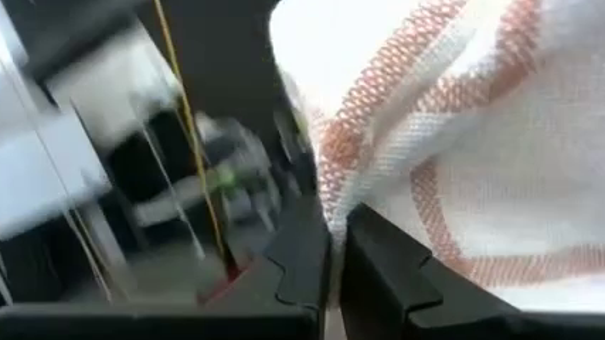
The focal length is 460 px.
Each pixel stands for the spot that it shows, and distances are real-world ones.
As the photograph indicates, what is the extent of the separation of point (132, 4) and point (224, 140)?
133.0cm

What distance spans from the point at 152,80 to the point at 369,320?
3.86m

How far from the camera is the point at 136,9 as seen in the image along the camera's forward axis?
3.54 m

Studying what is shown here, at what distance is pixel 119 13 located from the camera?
3578mm

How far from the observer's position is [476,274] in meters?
0.13

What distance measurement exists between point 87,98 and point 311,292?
422.8 cm

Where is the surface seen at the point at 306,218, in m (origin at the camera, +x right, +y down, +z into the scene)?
(0.001, 0.010, 0.092)

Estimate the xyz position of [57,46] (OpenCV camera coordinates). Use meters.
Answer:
(-2.113, -1.065, 3.762)

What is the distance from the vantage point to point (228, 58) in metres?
3.46

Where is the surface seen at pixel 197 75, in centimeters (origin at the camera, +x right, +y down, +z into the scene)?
(-83.4, -74.6, 355.6)

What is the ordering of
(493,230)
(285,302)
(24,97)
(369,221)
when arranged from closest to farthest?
1. (285,302)
2. (369,221)
3. (493,230)
4. (24,97)

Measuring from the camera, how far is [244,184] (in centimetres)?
346.5

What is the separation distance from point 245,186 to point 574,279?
337.3 centimetres

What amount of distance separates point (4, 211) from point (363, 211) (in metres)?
3.90

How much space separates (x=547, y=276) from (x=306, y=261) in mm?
91

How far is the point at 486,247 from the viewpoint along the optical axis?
0.411ft

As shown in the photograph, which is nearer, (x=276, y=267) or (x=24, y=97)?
(x=276, y=267)

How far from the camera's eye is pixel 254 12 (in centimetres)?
332.4

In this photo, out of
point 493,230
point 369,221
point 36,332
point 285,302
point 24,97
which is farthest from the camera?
point 24,97

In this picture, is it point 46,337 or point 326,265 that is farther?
point 326,265

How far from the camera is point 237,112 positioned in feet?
11.65

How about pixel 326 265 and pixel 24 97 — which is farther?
pixel 24 97

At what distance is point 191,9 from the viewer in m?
3.43
